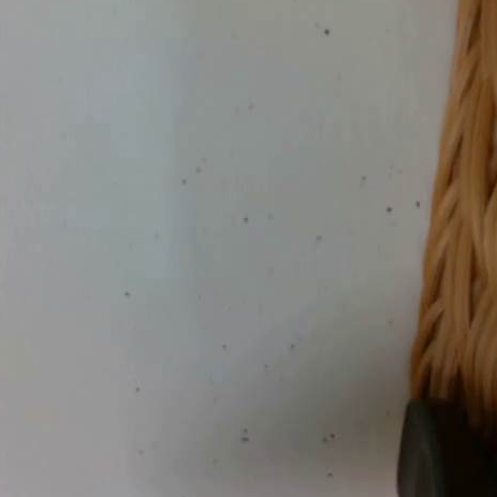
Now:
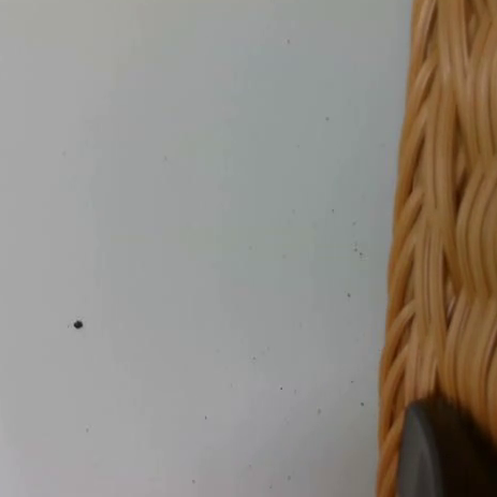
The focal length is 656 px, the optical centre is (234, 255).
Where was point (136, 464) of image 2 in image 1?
[51, 382]
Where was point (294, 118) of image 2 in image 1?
out of view
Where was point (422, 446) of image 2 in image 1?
on the gripper
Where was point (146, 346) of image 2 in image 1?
[6, 197]
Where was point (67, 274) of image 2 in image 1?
out of view
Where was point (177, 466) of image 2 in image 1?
[122, 369]
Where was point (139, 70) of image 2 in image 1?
out of view
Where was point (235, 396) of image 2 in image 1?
[192, 244]
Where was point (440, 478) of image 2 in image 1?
on the gripper
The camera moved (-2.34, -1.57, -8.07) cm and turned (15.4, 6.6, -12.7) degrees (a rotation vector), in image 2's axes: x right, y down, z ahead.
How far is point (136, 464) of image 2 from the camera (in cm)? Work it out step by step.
Match in image 1: (51, 382)
Lens distortion: small
Without the rotation = (51, 382) rotated by (-15.4, -6.6, 12.7) degrees = (-102, 529)
Disparity in x = -102 - 136 = -238 px
Pixels from centre = -102 - 234 = -336 px
Depth = (focal length * move right - pixels from centre * move ahead) / disparity = (656 * (-2.34) - (-336) * (-8.07)) / (-238) = (-1535.04 - 2711.52) / (-238) = -4246.56 / (-238) = 17.8 cm
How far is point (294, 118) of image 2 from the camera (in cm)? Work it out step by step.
Match in image 1: out of view, so can't triangulate
Estimated depth ≈ 20.0 cm
